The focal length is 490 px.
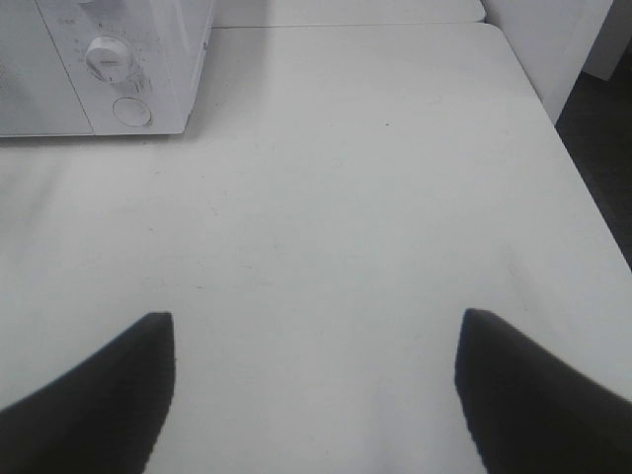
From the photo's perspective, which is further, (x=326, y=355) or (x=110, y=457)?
(x=326, y=355)

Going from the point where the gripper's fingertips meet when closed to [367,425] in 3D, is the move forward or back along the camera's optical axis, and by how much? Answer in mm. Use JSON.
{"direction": "forward", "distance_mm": 215}

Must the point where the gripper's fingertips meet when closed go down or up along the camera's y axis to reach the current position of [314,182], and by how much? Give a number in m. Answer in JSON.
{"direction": "up", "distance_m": 0.067}

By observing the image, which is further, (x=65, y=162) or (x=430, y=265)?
(x=65, y=162)

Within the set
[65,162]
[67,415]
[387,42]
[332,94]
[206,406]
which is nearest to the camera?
[67,415]

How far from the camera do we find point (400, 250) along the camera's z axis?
433 mm

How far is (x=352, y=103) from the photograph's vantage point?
0.58m

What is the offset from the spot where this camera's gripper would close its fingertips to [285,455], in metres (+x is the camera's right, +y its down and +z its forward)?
(-0.020, 0.124, 0.204)

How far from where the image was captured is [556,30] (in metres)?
0.56

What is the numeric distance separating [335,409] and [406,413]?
49 millimetres

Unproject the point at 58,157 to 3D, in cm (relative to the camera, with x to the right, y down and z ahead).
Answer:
(-26.7, -6.3, 51.8)

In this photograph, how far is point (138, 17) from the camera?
16.50 inches

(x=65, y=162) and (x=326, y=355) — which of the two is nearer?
(x=326, y=355)

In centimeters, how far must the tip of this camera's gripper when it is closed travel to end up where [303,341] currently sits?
26.4

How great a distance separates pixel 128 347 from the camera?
3.77 inches

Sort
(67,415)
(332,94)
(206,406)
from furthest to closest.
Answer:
(332,94), (206,406), (67,415)

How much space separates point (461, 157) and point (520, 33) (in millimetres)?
234

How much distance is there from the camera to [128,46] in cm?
43.8

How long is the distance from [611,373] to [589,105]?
1.66 metres

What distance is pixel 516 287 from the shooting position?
0.41 m

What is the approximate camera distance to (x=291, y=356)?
0.37m

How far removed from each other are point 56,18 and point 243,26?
31.7 cm

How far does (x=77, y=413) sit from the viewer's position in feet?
0.24

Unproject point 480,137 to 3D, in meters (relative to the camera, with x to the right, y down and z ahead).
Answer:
(0.178, -0.087, 0.535)

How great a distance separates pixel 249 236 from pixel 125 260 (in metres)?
0.11

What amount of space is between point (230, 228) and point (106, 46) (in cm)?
18.7

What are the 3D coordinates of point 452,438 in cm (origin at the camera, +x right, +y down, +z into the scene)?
(9.0, 14.6, 32.9)
